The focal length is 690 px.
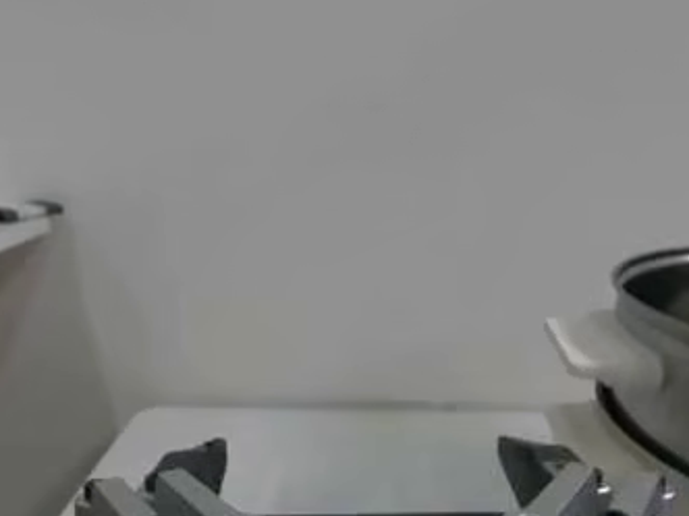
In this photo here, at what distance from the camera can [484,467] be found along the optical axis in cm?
62.5

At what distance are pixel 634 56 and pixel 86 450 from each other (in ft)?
2.420

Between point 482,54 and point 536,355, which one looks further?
point 536,355

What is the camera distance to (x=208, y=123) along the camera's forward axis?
710 millimetres

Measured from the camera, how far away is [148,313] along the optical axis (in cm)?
76.0

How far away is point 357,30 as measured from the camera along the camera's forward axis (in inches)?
26.82

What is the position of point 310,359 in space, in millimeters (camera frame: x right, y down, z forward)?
(-38, 114, 759)

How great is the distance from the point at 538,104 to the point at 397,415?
34.9cm

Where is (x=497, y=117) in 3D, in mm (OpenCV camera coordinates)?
(151, -139, 691)

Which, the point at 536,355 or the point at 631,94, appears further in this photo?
the point at 536,355

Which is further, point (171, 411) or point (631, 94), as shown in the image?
point (171, 411)

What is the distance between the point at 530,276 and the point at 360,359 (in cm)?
20.2

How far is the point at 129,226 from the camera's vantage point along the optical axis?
739 millimetres

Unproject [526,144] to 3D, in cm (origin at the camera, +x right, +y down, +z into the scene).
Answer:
(18.1, -11.3, 69.5)

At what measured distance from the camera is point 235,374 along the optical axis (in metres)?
0.768

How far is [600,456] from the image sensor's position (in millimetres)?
376

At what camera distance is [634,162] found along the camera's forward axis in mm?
693

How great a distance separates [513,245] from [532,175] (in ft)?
0.242

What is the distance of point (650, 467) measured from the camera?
1.154 ft

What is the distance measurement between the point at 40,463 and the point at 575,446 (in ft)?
2.200

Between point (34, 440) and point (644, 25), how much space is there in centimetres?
80.4
